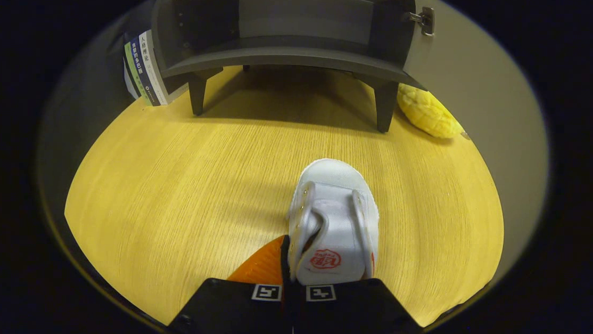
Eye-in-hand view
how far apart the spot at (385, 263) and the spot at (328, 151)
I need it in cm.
about 18 centimetres
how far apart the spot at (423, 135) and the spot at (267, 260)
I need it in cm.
about 36 centimetres
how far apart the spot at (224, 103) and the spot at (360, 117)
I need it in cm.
about 27 centimetres
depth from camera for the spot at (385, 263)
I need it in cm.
about 14 centimetres
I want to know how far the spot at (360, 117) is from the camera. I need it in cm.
about 29 centimetres
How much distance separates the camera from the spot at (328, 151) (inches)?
about 9 inches
